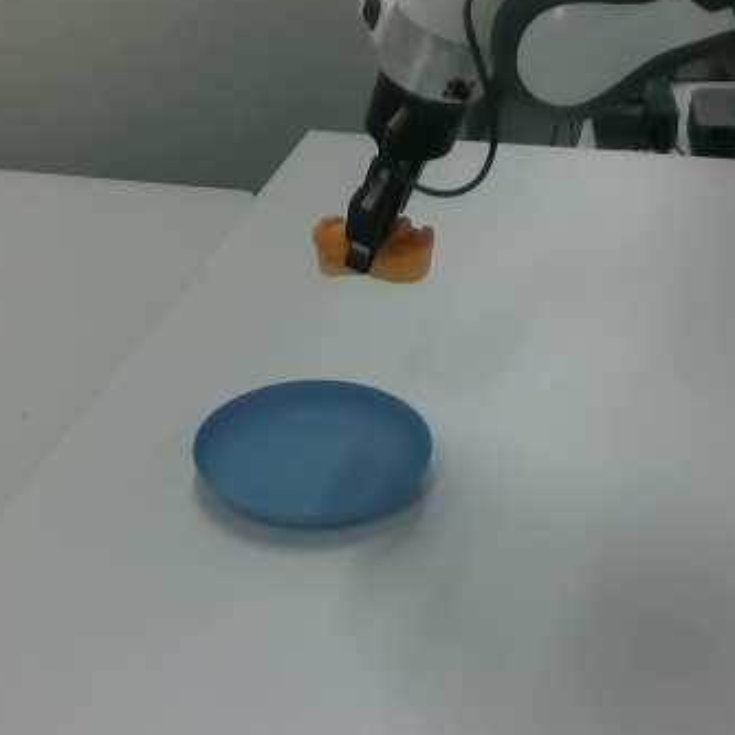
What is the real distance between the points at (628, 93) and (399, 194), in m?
0.24
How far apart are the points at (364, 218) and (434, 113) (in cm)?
10.2
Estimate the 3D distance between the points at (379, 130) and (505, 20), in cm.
17.9
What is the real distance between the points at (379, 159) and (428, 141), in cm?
4.1
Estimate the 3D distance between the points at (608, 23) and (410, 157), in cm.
22.6
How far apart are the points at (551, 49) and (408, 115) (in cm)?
17.8
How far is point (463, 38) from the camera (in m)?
0.97
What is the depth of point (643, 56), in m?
0.86
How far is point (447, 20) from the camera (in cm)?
96.6
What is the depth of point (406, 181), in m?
1.08
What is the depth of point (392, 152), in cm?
105.2
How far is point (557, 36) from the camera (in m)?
0.86
